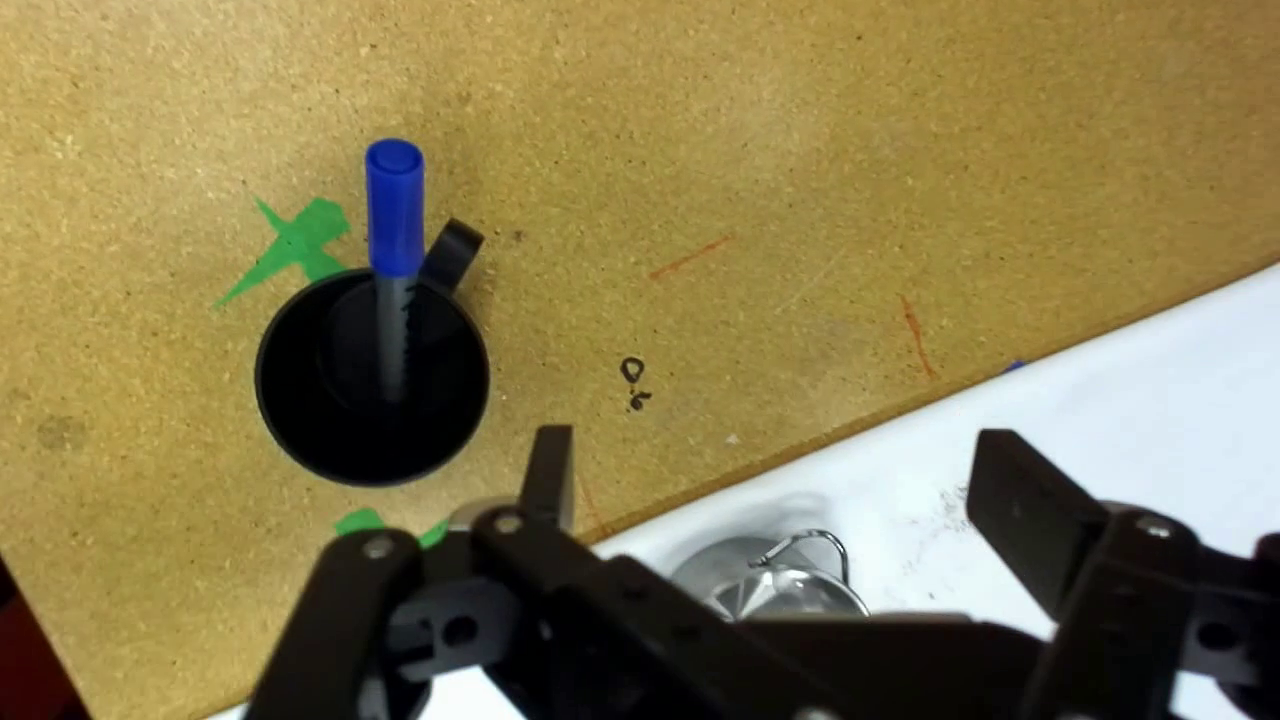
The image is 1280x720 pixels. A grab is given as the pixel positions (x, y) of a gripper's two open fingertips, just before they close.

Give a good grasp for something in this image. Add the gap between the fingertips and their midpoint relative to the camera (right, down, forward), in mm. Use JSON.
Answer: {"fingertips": [[298, 267], [507, 396]], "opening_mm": 90, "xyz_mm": [-88, -11, 281]}

